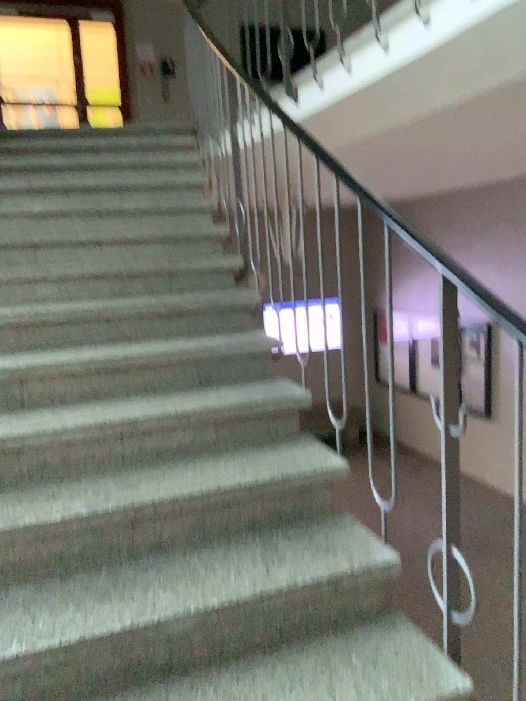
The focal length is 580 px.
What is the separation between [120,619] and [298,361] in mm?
1134

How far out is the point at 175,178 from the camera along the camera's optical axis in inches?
147

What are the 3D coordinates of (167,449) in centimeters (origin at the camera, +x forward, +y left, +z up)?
(191, 31, -35)

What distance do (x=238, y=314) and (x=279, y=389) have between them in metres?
0.54

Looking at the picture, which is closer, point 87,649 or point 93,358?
point 87,649

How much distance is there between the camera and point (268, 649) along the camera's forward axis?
147 cm

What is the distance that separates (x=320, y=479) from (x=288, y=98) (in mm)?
2339

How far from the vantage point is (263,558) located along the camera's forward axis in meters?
1.62

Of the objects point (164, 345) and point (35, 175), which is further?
point (35, 175)

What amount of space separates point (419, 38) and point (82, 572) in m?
2.39

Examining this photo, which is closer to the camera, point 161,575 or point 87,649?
point 87,649

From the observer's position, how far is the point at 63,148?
4.20 m

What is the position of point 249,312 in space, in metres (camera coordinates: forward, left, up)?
(2.71, 0.06, 0.14)

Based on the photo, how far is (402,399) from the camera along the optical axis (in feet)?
5.07

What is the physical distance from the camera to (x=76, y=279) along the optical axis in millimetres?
2719

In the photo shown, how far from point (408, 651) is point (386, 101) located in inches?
95.1

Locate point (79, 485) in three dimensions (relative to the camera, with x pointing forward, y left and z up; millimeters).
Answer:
(1817, 567, -441)

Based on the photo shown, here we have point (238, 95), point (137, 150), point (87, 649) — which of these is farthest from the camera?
point (137, 150)

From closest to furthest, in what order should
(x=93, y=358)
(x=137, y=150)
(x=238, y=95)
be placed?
(x=93, y=358) < (x=238, y=95) < (x=137, y=150)

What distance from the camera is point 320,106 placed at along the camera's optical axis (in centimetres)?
319

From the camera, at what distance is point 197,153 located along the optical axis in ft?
13.4

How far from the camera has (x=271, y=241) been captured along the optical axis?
2463 millimetres

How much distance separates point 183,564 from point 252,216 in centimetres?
159
